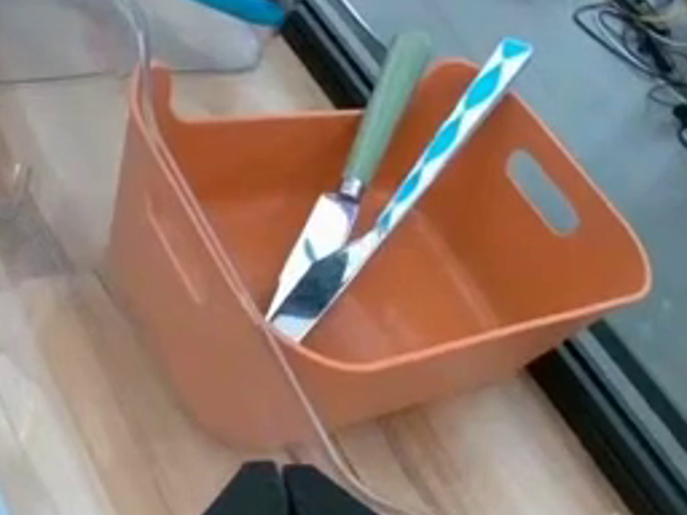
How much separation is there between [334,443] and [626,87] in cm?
288.0

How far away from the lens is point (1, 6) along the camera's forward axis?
43.1cm

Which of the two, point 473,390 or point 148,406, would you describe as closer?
point 148,406

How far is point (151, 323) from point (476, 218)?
0.187 metres

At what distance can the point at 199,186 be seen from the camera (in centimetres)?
37.8

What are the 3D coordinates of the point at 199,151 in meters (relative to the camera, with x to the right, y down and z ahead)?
(-0.060, -0.044, 0.367)

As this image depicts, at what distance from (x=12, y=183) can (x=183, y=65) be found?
0.142 metres

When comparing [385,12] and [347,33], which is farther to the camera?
[385,12]

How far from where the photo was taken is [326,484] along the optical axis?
0.095 meters

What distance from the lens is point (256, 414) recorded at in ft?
0.969

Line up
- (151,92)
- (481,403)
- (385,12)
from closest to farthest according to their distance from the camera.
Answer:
(151,92), (481,403), (385,12)

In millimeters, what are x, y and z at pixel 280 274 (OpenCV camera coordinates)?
(-29, 8, 391)

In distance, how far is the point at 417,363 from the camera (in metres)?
0.293

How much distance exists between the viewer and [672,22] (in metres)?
3.385

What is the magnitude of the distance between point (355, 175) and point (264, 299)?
0.222ft

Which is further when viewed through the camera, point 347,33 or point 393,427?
point 347,33

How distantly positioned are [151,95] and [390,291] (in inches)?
6.61

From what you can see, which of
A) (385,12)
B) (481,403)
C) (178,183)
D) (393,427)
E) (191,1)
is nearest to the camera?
(178,183)

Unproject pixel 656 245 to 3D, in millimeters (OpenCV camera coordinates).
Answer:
(801, -23, 2458)

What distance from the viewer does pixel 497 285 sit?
439 millimetres

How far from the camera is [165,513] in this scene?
0.961 ft

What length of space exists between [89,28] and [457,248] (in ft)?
0.720

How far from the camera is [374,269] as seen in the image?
429mm
